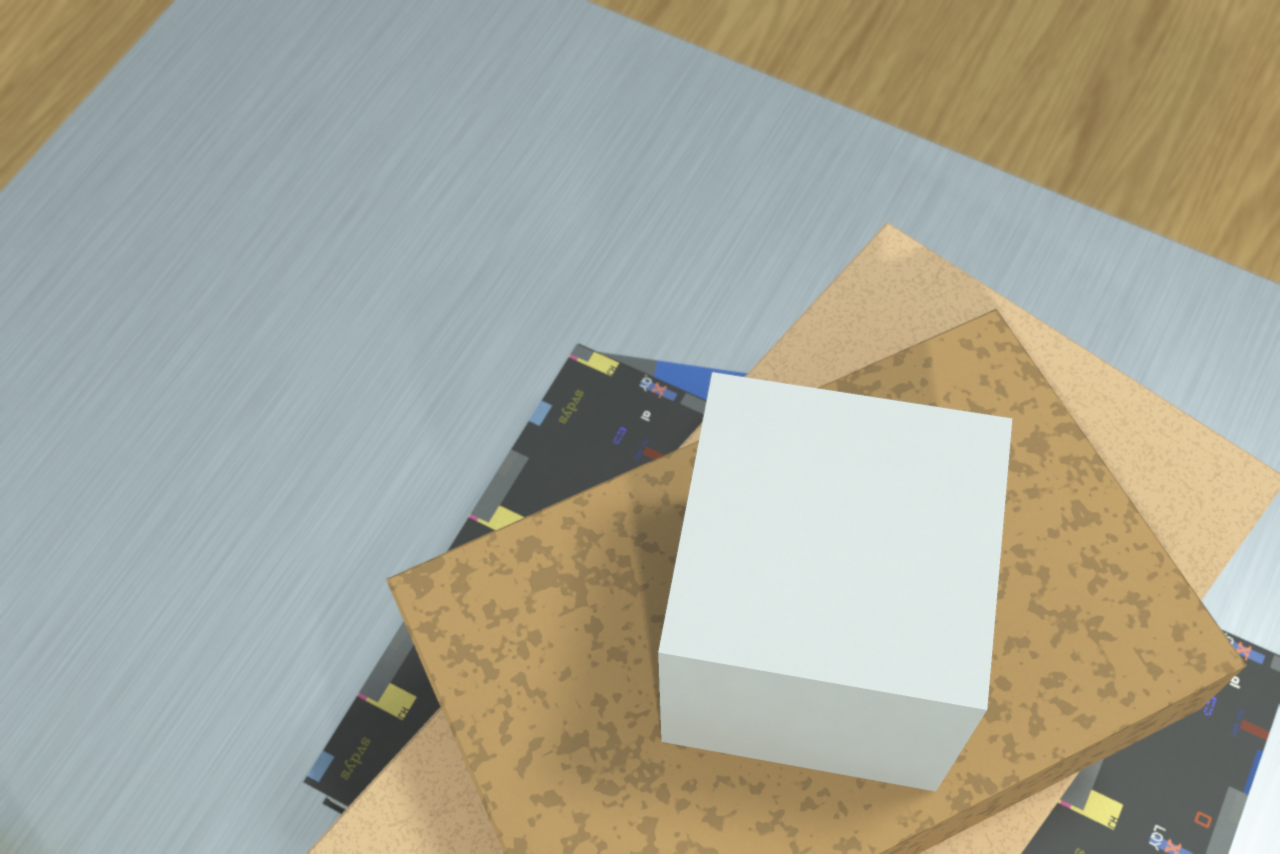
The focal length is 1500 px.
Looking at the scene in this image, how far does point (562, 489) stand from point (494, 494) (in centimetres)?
1.8

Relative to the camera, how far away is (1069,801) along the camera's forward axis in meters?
0.354

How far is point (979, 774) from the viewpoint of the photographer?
0.282 metres

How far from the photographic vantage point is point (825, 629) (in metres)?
0.241

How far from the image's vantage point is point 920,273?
1.214 feet

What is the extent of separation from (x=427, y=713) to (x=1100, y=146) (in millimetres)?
1325

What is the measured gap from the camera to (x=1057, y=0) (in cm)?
162.3

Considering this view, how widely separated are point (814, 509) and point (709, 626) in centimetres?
2.7

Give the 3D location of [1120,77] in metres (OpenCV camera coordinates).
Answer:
(0.505, -0.367, 1.572)

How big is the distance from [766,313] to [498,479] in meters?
0.111

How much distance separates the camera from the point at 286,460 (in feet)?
1.445

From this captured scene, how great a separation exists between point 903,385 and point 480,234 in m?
0.196

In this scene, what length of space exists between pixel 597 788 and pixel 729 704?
4.0cm

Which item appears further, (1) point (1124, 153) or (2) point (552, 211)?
(1) point (1124, 153)

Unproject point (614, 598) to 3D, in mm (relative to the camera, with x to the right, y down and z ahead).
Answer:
(-5, 34, 300)

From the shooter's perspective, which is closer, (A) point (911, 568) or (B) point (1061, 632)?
(A) point (911, 568)

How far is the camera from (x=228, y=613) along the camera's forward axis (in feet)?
1.374

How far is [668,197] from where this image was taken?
481 millimetres

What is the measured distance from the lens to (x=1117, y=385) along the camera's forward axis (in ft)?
1.162

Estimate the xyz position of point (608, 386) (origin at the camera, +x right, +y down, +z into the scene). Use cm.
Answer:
(-0.9, -1.1, 40.9)

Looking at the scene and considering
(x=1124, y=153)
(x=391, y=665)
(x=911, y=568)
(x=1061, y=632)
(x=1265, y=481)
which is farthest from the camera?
(x=1124, y=153)

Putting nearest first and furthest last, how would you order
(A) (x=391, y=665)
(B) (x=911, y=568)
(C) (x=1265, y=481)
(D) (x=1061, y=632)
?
(B) (x=911, y=568) < (D) (x=1061, y=632) < (C) (x=1265, y=481) < (A) (x=391, y=665)

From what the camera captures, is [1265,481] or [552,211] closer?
[1265,481]
